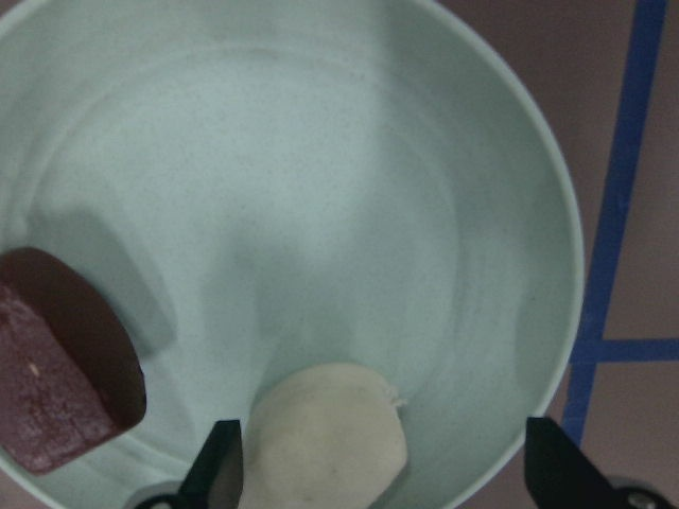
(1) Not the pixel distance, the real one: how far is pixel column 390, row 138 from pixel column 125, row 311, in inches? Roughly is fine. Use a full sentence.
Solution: Pixel column 390, row 138 and pixel column 125, row 311 are 4 in apart.
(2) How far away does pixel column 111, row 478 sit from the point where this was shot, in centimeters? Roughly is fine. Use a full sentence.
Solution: The depth of pixel column 111, row 478 is 18 cm.
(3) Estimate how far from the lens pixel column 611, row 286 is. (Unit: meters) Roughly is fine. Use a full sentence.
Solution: Pixel column 611, row 286 lies at roughly 0.18 m from the camera.
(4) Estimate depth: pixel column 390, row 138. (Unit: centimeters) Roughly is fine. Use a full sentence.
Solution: The camera sees pixel column 390, row 138 at a depth of 15 cm.
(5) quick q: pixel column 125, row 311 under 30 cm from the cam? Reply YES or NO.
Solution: YES
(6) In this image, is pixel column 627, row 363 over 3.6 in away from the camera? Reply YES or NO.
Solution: YES
